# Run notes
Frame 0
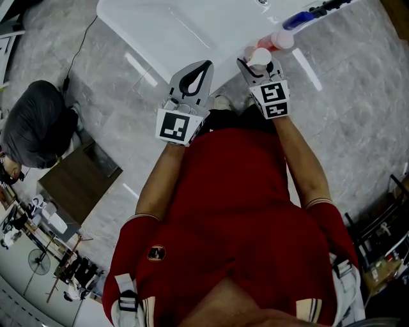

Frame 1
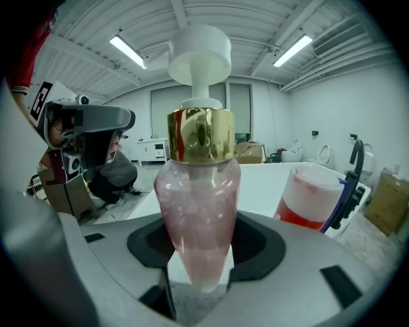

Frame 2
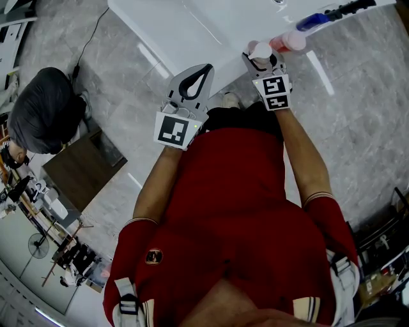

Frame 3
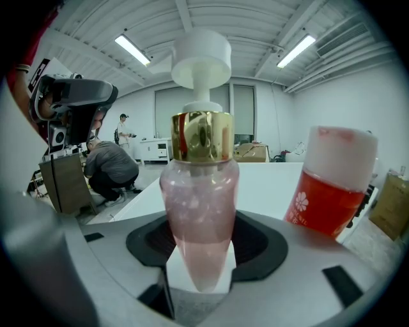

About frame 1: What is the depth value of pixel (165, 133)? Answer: Around 10.6 ft.
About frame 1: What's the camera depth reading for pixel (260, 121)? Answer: Around 9.4 ft.
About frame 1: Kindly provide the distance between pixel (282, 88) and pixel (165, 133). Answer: Around 14.7 ft.
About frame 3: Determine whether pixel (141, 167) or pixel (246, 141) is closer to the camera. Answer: Pixel (141, 167).
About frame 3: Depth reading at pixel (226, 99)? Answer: Around 9.5 ft.
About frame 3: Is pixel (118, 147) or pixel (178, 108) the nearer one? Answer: Pixel (118, 147).
